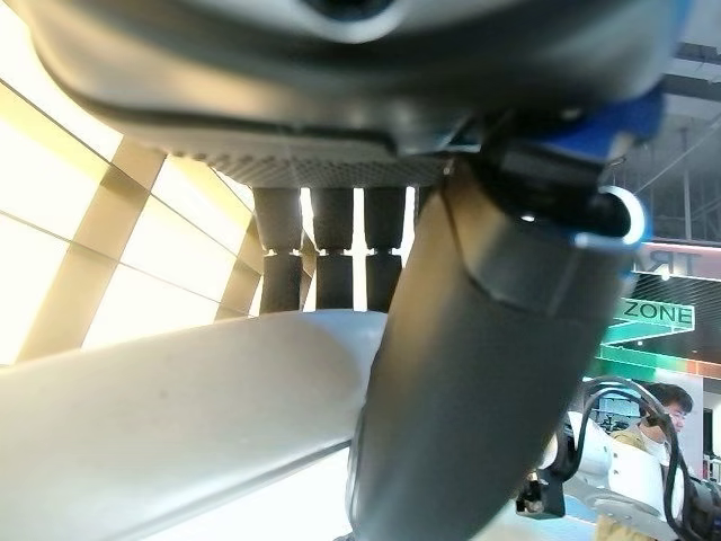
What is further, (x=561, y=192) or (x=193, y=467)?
(x=193, y=467)

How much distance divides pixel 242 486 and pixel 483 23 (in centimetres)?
10.8

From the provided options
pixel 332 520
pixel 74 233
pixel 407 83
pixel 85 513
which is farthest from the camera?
pixel 74 233

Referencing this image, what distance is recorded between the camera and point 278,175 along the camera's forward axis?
7.9cm

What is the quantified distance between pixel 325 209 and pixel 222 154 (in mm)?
64

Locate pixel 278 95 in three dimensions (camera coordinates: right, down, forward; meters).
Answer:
(-0.014, -0.027, 0.049)

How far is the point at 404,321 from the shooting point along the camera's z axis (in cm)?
6.2

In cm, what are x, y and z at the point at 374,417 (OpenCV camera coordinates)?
(0.0, 2.9, 7.4)

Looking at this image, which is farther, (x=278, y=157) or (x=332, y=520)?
(x=332, y=520)

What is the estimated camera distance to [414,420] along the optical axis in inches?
2.49

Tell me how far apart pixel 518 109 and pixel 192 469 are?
101 mm

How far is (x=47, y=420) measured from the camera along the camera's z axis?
2.78 inches

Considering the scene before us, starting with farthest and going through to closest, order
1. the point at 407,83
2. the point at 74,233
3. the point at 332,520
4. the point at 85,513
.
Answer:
the point at 74,233 > the point at 332,520 > the point at 85,513 > the point at 407,83

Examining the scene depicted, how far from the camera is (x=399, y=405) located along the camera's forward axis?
0.216 ft

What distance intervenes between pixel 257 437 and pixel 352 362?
1.23 inches

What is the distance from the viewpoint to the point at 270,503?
0.338ft

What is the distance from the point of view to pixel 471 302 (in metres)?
0.05

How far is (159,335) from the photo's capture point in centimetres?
8.8

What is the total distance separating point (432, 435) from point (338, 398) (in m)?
0.03

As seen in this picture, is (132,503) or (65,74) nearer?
(65,74)

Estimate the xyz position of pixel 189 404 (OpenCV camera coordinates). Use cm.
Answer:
(-4.4, 2.8, 8.2)

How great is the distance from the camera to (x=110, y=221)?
0.73 m

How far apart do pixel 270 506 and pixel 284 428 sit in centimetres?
3.7
